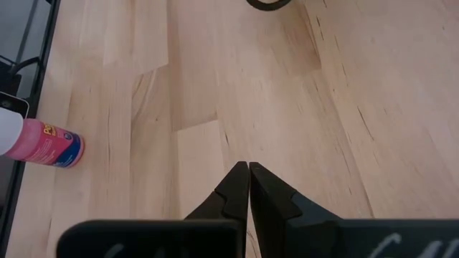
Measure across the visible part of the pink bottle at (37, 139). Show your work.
True size ≈ 3.6 cm
Edge pixels: (30, 161), (43, 123)
Size in pixels = √((43 - 30)² + (161 - 123)²) = 40 px
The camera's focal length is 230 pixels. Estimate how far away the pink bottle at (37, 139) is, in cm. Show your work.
Distance from the camera = focal length × true size / size in pixels = 230 × 3.6 / 40 = 20.7 cm
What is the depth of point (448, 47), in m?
0.160
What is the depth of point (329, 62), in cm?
18.5
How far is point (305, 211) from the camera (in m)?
0.062
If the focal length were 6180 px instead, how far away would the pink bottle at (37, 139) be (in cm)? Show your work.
Distance from the camera = focal length × true size / size in pixels = 6180 × 3.6 / 40 = 556.2 cm
